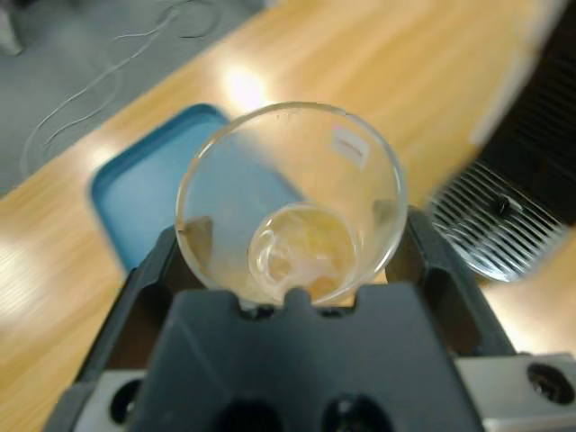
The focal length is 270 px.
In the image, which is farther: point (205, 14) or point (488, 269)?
point (205, 14)

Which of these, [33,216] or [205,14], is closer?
[33,216]

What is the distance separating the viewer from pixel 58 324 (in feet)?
0.792

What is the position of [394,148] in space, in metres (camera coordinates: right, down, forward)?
(0.096, -0.080, 0.254)

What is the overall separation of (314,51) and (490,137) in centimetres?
22.3

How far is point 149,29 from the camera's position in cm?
166.5

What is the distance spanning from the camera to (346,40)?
311 mm

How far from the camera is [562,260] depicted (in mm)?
200

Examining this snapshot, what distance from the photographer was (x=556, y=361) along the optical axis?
0.160ft

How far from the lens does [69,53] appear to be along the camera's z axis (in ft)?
5.629

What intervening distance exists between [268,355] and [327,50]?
1.165 ft

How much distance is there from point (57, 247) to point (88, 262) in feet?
0.152

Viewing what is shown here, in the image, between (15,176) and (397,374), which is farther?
(15,176)

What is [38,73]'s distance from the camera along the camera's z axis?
1.702 meters

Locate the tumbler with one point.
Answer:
(360, 153)

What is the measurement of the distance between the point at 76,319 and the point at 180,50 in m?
1.788

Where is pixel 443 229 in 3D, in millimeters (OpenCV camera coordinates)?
(110, -3, 196)

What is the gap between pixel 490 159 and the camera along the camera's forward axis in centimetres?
20.3
